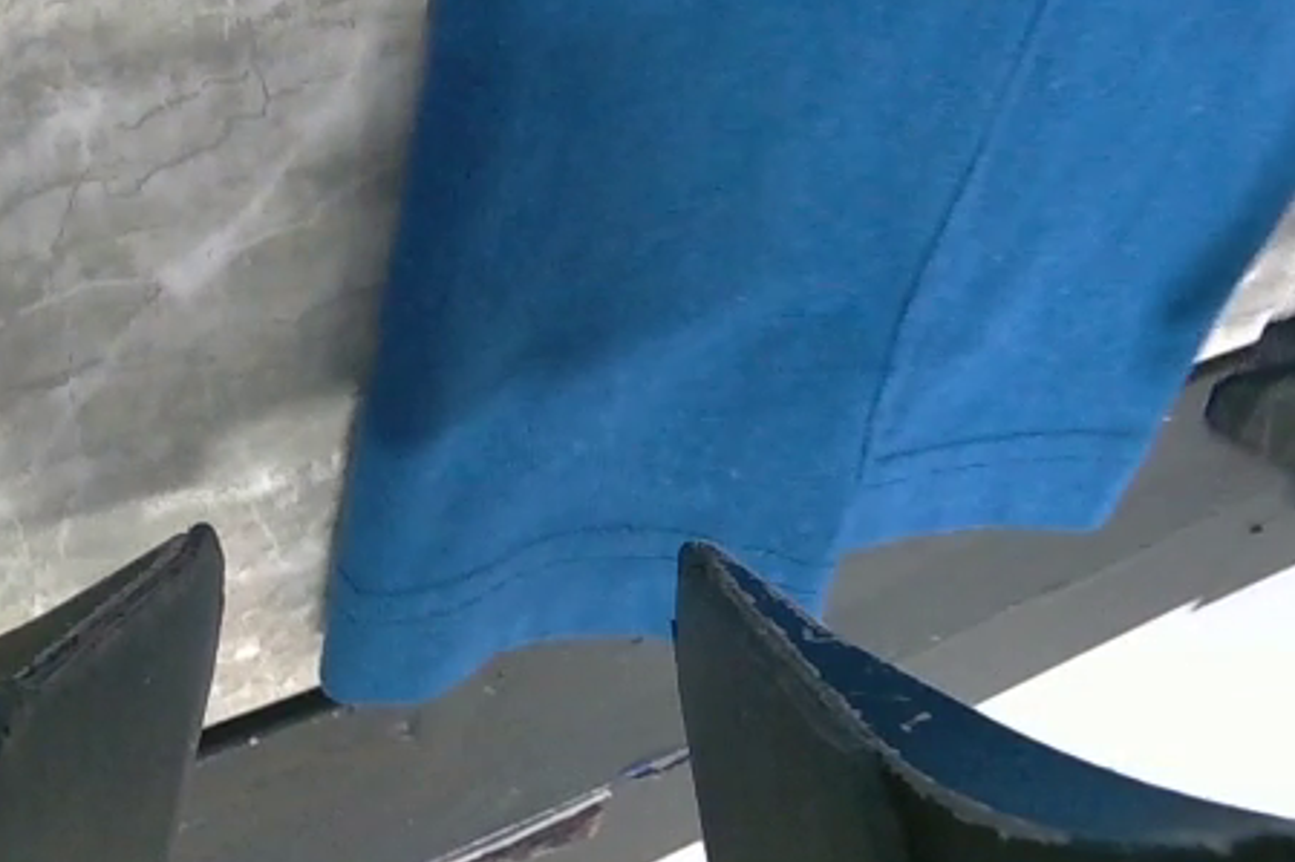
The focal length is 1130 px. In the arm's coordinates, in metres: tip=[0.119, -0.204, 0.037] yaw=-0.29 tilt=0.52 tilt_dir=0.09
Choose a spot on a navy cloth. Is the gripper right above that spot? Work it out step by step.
Navy cloth: at (886, 82)
Where the gripper would land: (373, 455)
Offset right in the picture ≈ 0.082 m
Offset up in the picture ≈ 0.043 m
Picture right, in the arm's axes = (cos(yaw), sin(yaw)) = (cos(-0.29), sin(-0.29)) = (0.958, -0.286)
Picture up, in the arm's axes = (-sin(yaw), cos(yaw)) = (0.286, 0.958)
Move = offset right × picture right + offset up × picture up = 0.082 × (0.958, -0.286) + 0.043 × (0.286, 0.958) = (0.091, 0.018) m
Target = tip + move = (0.119, -0.204) + (0.091, 0.018) = (0.210, -0.186) m
Length of the move = √(0.091² + 0.018²) = 0.093 m
Lined up (within 0.02 m)? 0.093 ≥ 0.02, so no
